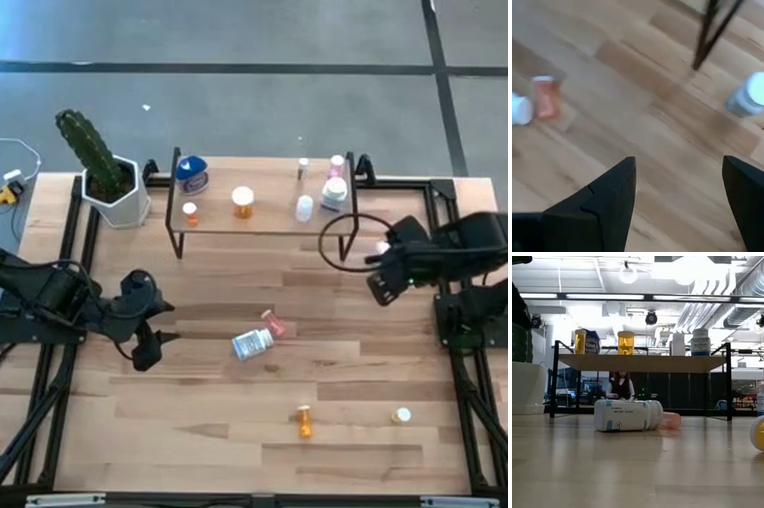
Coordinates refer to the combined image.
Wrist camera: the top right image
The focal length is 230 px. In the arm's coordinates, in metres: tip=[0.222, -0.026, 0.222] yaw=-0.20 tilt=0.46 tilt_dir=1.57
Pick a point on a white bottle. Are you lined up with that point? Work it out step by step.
White bottle: pixel (755, 94)
Spot straight below the gripper: (684, 152)
Offset right in the image ≈ 0.082 m
Offset up in the image ≈ 0.069 m
Image right, in the arm's axes = (cos(yaw), sin(yaw)) = (cos(-0.20), sin(-0.20)) = (0.980, -0.199)
Image up, in the arm's axes = (-sin(yaw), cos(yaw)) = (0.199, 0.980)
Move = offset right × image right + offset up × image up = 0.082 × (0.980, -0.199) + 0.069 × (0.199, 0.980) = (0.094, 0.051) m
Target = tip + move = (0.222, -0.026) + (0.094, 0.051) = (0.316, 0.025) m
Distance to move = √(0.094² + 0.051²) = 0.107 m
Lined up (within 0.02 m)? 0.107 ≥ 0.02, so no
